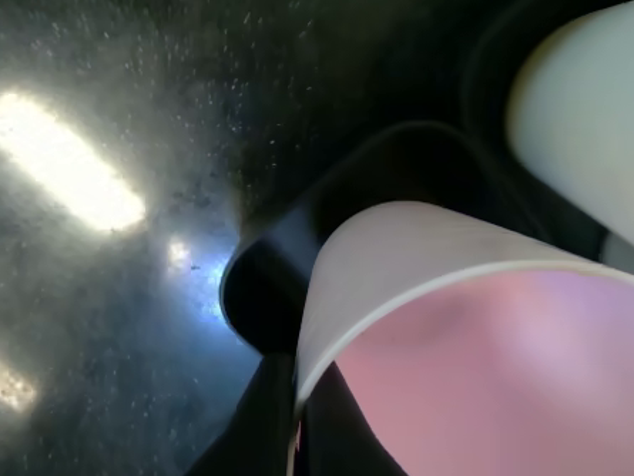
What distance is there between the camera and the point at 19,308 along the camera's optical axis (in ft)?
0.541

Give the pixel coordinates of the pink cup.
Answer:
(510,365)

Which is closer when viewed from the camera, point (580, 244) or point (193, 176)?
point (193, 176)

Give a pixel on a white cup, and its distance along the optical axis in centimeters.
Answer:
(624, 109), 12.2 centimeters

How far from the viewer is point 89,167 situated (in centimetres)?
15.5

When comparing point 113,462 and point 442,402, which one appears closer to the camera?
point 442,402

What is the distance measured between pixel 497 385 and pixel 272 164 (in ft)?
0.337

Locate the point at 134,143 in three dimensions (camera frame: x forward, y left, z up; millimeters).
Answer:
(156, 64, 33)

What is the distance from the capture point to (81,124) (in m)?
0.150

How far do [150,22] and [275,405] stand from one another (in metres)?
0.128

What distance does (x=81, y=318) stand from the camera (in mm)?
172

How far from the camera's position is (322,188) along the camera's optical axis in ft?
0.559

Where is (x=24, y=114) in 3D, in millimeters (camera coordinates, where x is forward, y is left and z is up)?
(145, 98, 41)

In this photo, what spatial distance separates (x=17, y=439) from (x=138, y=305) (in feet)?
0.267

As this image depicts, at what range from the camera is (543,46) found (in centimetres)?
16.8

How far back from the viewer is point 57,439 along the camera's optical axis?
0.613 feet

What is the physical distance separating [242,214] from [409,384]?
0.274 ft

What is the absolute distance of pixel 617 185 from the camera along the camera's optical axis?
0.125 meters

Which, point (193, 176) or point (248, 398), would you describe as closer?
point (248, 398)
